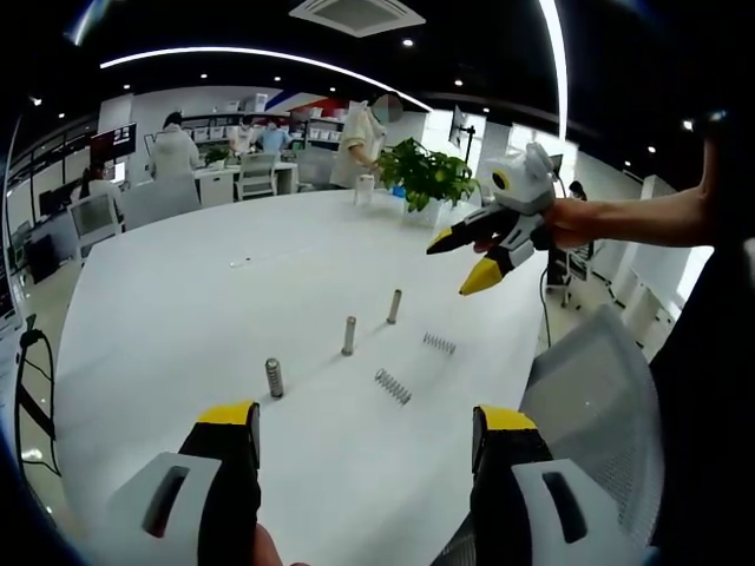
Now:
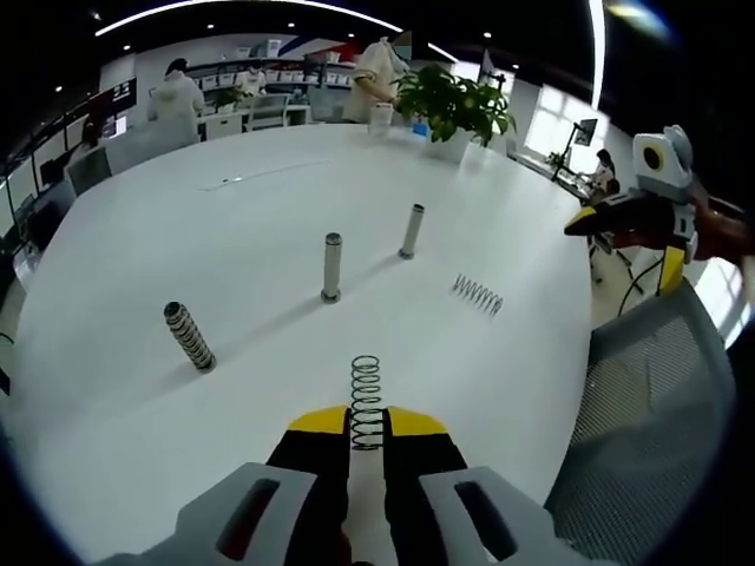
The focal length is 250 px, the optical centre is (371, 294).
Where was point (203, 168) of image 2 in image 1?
[221, 240]
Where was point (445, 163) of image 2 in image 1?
[421, 229]
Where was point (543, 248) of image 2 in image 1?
[498, 299]
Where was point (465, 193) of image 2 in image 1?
[436, 261]
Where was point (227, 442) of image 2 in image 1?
[299, 435]
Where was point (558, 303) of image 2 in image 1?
[504, 342]
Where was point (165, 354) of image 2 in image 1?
[245, 390]
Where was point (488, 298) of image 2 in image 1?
[446, 346]
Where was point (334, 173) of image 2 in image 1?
[333, 254]
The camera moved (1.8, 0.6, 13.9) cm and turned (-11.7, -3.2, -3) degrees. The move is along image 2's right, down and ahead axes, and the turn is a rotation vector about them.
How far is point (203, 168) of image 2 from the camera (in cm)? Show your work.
Same point in image 1: (221, 240)
Lens distortion: too large to triangulate
Depth by eye ≈ 42.7 cm
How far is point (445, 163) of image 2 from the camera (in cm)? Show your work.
Same point in image 1: (421, 229)
Lens distortion: too large to triangulate
Depth by eye ≈ 67.5 cm
